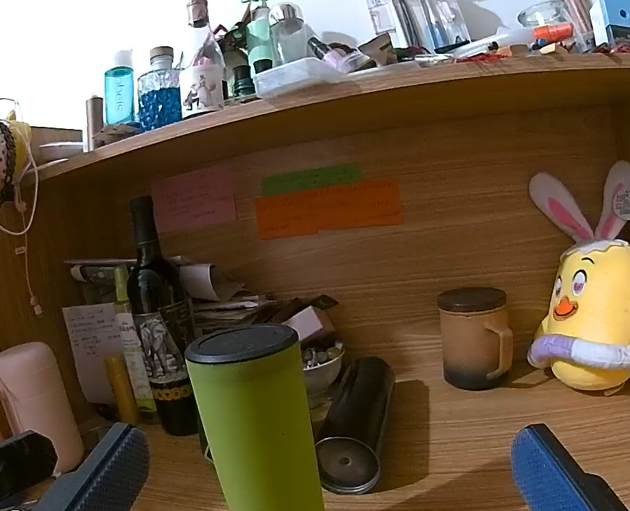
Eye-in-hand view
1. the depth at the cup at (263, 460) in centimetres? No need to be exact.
Seen from the camera, the cup at (263, 460) lies at a depth of 21cm.
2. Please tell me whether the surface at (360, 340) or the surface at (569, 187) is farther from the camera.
Depth comparison of the surface at (360, 340) and the surface at (569, 187): the farther is the surface at (360, 340).
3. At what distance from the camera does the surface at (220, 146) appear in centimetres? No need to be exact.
From the viewpoint of this photo, the surface at (220, 146) is 52cm away.
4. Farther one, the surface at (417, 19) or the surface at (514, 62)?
Depth comparison of the surface at (417, 19) and the surface at (514, 62): the farther is the surface at (417, 19).
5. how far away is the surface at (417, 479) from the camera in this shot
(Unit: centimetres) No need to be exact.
Along the camera's viewing axis, the surface at (417, 479) is 34cm out.
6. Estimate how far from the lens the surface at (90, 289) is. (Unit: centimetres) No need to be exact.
Measured from the camera, the surface at (90, 289) is 57cm away.
